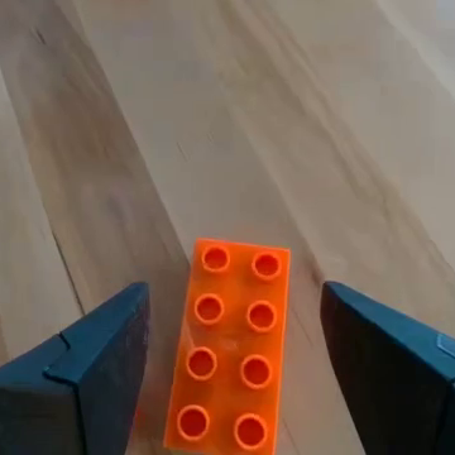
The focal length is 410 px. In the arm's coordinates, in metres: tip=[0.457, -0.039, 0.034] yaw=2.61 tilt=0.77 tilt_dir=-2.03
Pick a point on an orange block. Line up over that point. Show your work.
Orange block: pixel (230, 348)
Where the gripper would land: (240, 311)
Error right in the image ≈ -0.004 m
Error up in the image ≈ -0.011 m
Image right, in the arm's axes = (cos(yaw), sin(yaw)) = (cos(2.61), sin(2.61)) = (-0.862, 0.507)
Image up, in the arm's axes = (-sin(yaw), cos(yaw)) = (-0.507, -0.862)
Move = error right * image right + error up * image up = -0.004 * (-0.862, 0.507) + (-0.011) * (-0.507, -0.862) = (0.009, 0.007) m
Target = tip + move = (0.457, -0.039) + (0.009, 0.007) = (0.466, -0.032) m
Distance to move = sqrt(0.009^2 + 0.007^2) = 0.011 m
Lined up already (within 0.02 m)? 0.011 < 0.02, so yes
